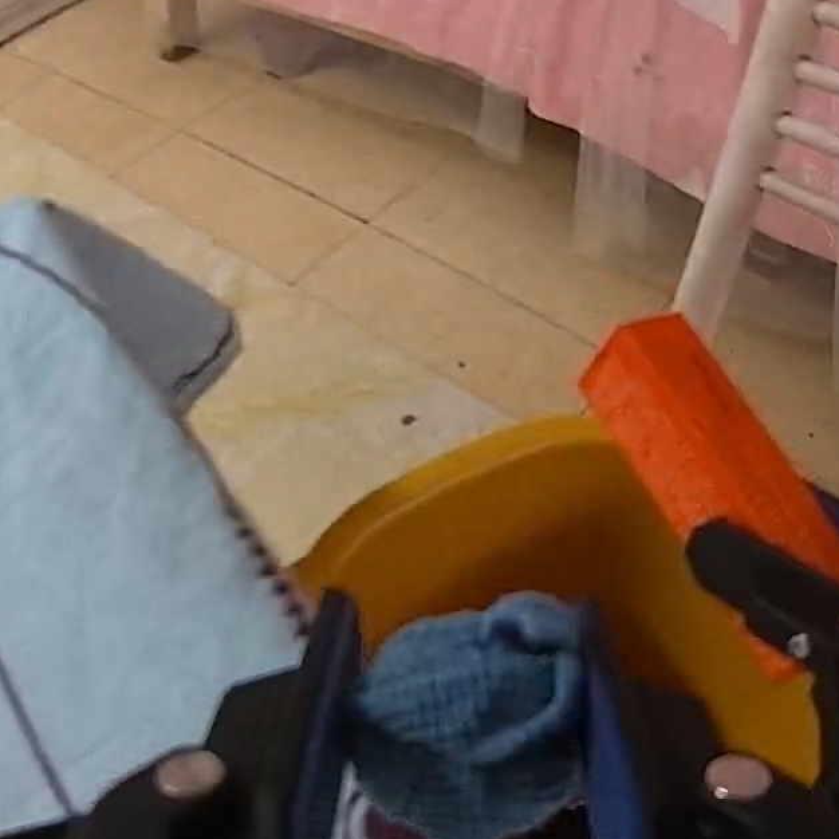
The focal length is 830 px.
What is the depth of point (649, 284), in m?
1.340
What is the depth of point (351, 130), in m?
1.540
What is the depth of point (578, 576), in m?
0.438
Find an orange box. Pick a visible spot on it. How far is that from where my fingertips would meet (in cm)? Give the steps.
Where the fingertips would meet: at (459, 644), depth ≈ 13.1 cm
Orange box: at (661, 396), depth ≈ 18.7 cm
Forward = object depth − fingertip depth = 18.7 − 13.1 = 5.6 cm
Right of the fingertips ≈ 4.6 cm
Down from the fingertips ≈ -4.2 cm
Straight-line distance = √(forward² + right² + down²) = √(5.6² + 4.6² + (-4.2)²) = 8.4 cm
